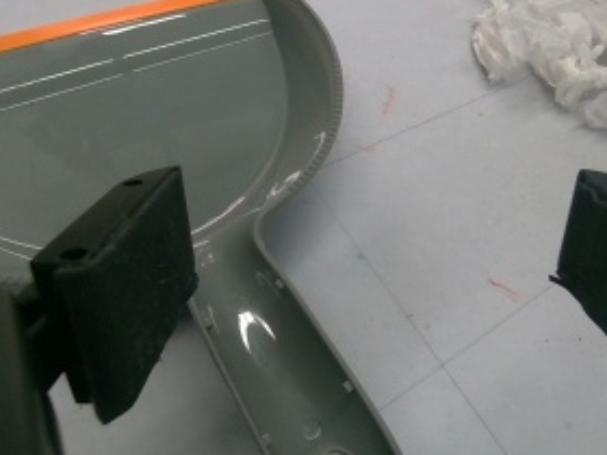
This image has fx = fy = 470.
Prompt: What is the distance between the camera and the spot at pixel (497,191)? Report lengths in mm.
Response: 197 mm

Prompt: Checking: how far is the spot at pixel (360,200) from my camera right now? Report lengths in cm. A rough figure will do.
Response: 19 cm

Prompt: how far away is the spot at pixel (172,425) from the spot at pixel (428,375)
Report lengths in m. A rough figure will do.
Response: 0.08 m

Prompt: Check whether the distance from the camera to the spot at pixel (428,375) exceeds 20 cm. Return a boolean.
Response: False

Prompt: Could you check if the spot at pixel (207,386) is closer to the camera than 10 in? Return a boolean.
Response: True

